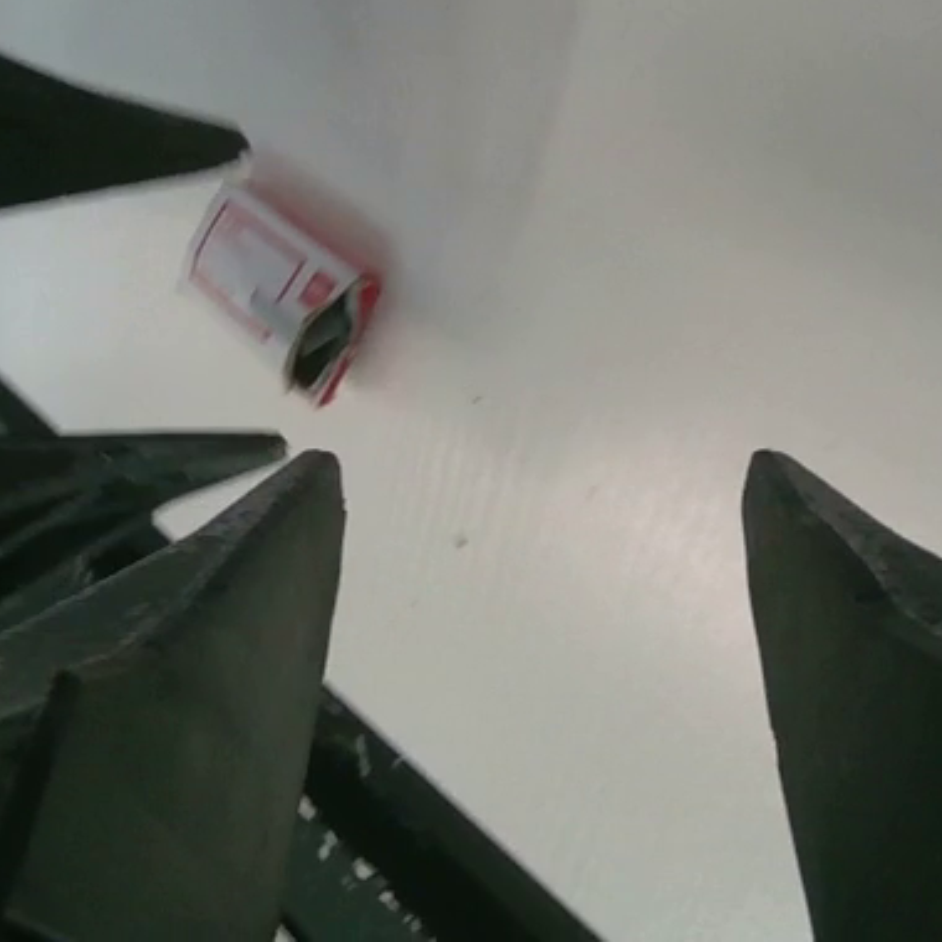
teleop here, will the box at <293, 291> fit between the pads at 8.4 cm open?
yep

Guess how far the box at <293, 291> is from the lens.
about 29.6 cm

